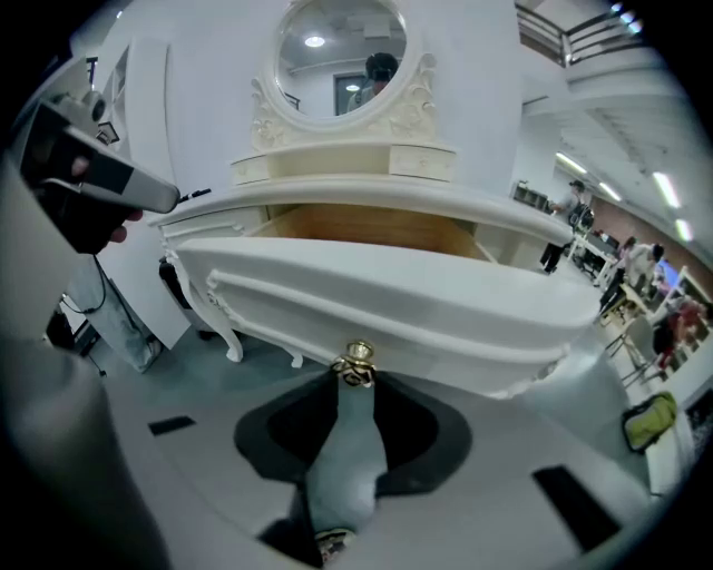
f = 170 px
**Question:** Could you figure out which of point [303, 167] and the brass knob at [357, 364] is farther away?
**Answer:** The farther one is point [303, 167].

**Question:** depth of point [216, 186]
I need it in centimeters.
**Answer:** Looks like 56.5 cm.

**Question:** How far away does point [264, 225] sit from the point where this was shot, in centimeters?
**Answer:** Approximately 23.1 cm.

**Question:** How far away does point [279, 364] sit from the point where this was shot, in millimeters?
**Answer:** Looks like 742 mm.

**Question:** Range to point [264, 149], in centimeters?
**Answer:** Close to 47.1 cm.

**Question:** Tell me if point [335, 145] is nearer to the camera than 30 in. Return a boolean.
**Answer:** True

